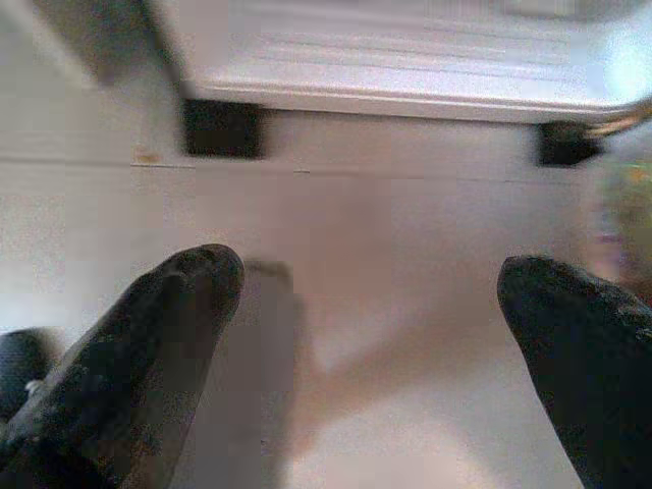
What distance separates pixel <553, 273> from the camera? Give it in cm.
Close to 8.2 cm.

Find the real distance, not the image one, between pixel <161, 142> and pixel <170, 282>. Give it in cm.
Best guess: 56.2 cm.

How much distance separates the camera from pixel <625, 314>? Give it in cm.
Looks like 6.5 cm.

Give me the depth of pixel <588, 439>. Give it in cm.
Approximately 7.4 cm.

